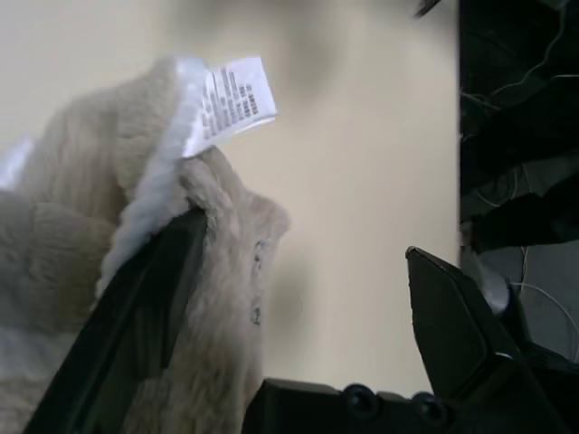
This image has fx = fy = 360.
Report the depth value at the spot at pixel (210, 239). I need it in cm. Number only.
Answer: 11.8
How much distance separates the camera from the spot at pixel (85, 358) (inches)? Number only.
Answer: 2.4
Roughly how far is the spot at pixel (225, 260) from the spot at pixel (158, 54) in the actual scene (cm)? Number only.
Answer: 21.4
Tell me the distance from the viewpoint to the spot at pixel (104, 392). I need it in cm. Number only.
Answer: 6.1
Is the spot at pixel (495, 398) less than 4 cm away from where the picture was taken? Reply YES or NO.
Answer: NO
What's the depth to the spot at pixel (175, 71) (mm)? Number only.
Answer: 113
